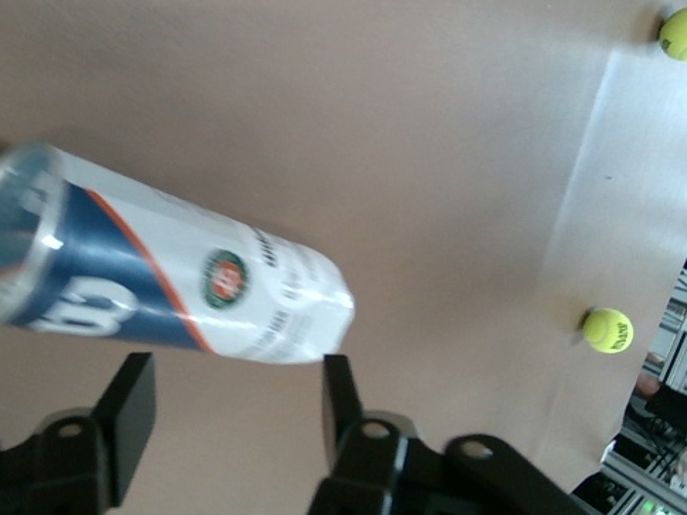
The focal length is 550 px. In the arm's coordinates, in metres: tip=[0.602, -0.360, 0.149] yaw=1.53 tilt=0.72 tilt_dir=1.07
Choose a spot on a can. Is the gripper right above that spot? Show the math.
Can: pixel (155, 277)
Going straight down, the gripper lands at: (119, 288)
Error right in the image ~ 0.016 m
Error up in the image ~ -0.001 m
Image right, in the arm's axes = (cos(yaw), sin(yaw)) = (cos(1.53), sin(1.53)) = (0.041, 0.999)
Image up, in the arm's axes = (-sin(yaw), cos(yaw)) = (-0.999, 0.041)
Move = error right * image right + error up * image up = 0.016 * (0.041, 0.999) + (-0.001) * (-0.999, 0.041) = (0.002, 0.016) m
New position = tip + move = (0.602, -0.360) + (0.002, 0.016) = (0.604, -0.344) m
Distance to move = sqrt(0.002**2 + 0.016**2) = 0.016 m
Lined up (within 0.02 m)? 0.016 < 0.02, so yes
